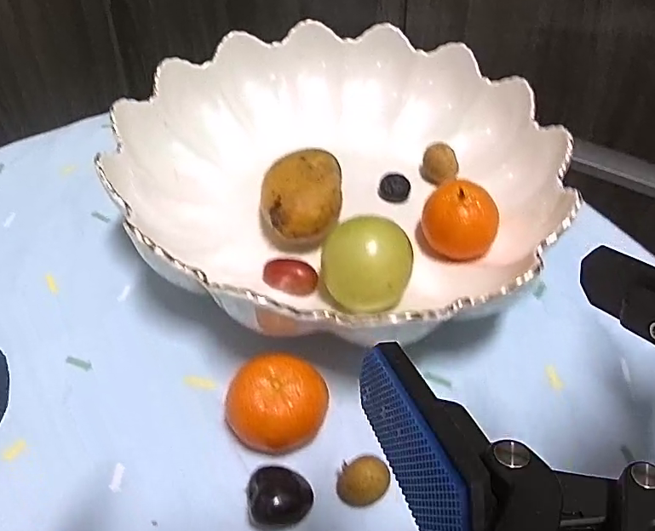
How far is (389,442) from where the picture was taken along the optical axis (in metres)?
0.11

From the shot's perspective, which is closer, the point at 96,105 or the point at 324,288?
the point at 324,288

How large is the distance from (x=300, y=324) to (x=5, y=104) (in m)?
0.47

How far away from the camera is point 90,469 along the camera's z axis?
213 mm

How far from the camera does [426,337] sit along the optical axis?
0.28 metres

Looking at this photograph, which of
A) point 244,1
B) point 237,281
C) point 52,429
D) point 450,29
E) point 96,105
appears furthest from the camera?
point 96,105

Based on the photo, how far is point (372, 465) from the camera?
21.1cm

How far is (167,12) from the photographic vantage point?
560 millimetres

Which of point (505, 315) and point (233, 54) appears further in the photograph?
point (233, 54)

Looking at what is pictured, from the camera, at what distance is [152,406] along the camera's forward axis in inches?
9.50

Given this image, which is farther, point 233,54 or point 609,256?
point 233,54

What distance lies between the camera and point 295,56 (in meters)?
0.39

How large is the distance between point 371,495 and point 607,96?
44.0 centimetres

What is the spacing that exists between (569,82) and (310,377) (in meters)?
0.41

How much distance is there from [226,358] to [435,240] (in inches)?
5.24

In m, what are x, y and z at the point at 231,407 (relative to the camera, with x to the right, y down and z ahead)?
(-0.040, 0.062, 0.220)

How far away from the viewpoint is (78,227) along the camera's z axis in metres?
0.32

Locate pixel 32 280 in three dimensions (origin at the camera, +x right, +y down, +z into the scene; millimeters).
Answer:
(-179, 12, 284)

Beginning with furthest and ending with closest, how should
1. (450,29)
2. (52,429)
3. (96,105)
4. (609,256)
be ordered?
(96,105) > (450,29) > (52,429) > (609,256)

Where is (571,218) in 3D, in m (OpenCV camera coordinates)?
(0.126, -0.020, 0.246)

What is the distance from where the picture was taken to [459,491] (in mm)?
79

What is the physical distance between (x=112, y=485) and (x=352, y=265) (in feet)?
0.50

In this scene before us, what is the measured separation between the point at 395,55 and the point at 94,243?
0.870 feet
